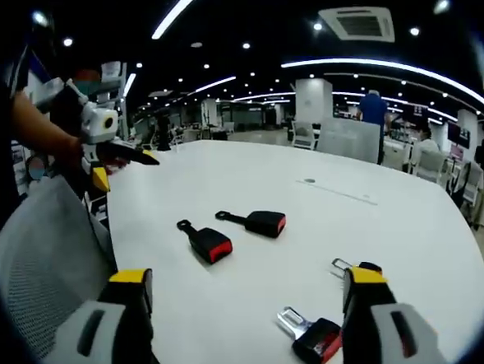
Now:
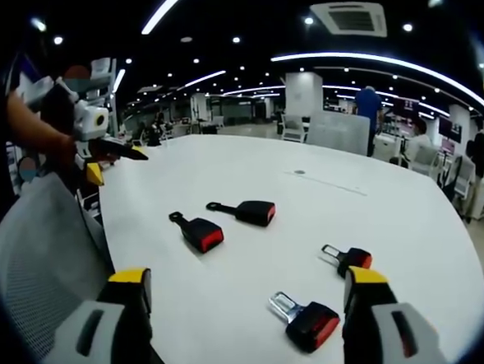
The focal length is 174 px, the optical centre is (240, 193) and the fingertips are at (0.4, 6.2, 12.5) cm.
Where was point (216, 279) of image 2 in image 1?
[223, 291]
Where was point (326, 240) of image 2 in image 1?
[337, 254]
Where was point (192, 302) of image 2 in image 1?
[198, 313]
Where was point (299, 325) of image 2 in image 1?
[306, 341]
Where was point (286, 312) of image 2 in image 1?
[294, 327]
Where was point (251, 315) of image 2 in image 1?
[258, 328]
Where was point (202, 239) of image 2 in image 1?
[210, 250]
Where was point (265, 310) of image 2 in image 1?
[273, 324]
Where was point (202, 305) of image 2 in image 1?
[208, 316]
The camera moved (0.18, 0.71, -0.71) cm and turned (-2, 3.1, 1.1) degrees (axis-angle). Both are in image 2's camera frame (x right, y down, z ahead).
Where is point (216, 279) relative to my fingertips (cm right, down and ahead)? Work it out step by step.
In image 1: (223, 291)
Lens distortion: too large to triangulate
Estimated depth ≈ 22.1 cm
Right of the camera ≈ -3.3 cm
Down from the camera ≈ 12.0 cm
From the fingertips = (right, down, depth) - fingertips = (-3.3, 12.0, 22.1) - (0.4, 6.2, 12.5) = (-3.7, 5.8, 9.6) cm
Would the fingertips close on that exact spot? no
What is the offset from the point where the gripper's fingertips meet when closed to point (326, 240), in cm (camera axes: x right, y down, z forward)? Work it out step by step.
In image 1: (337, 254)
Lens distortion: too large to triangulate
Estimated depth ≈ 27.8 cm
Right of the camera ≈ 15.6 cm
Down from the camera ≈ 8.5 cm
From the fingertips = (right, down, depth) - fingertips = (15.6, 8.5, 27.8) - (0.4, 6.2, 12.5) = (15.2, 2.3, 15.3) cm
Would the fingertips close on that exact spot? no
